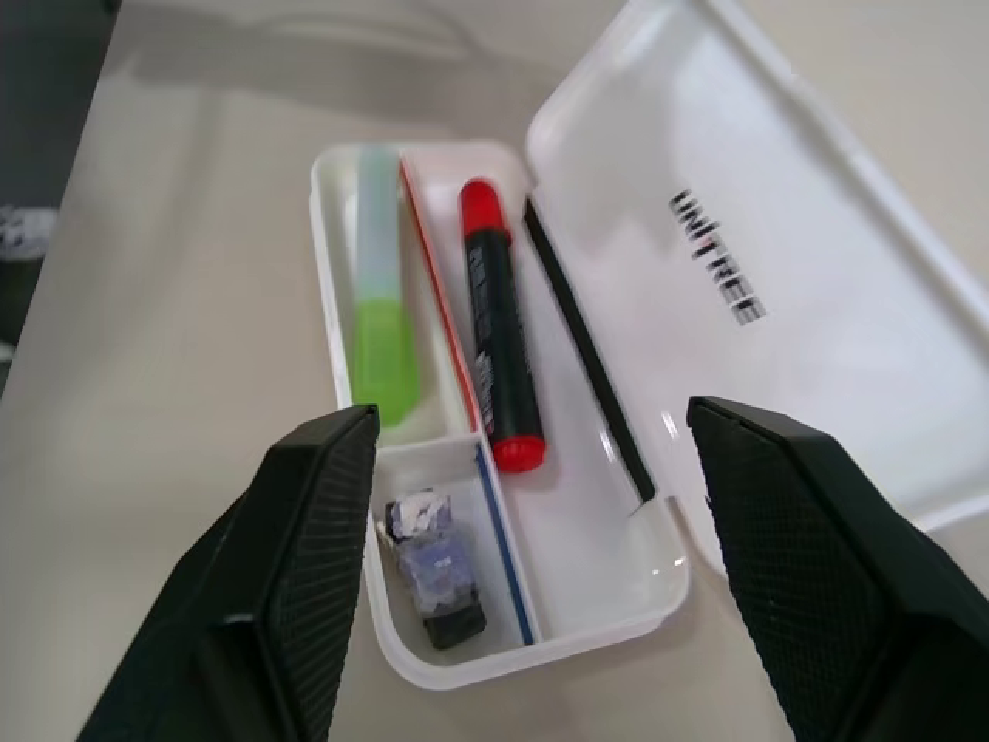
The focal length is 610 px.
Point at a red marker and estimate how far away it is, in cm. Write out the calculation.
Location: (504, 326)
Edges: (472, 330), (521, 321)
Apparent size = √((521 − 472)² + (330 − 321)²) = 50 px
Physical size ≈ 1.7 cm
Depth = focal length × physical size ÷ apparent size = 610 × 1.7 ÷ 50 = 20.7 cm
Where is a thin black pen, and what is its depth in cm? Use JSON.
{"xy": [589, 371], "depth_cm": 21.7}
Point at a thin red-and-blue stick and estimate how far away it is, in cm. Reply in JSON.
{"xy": [444, 308], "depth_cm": 21.4}
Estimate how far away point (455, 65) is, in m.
0.32
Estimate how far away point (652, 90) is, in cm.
21.5
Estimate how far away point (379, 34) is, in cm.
32.2
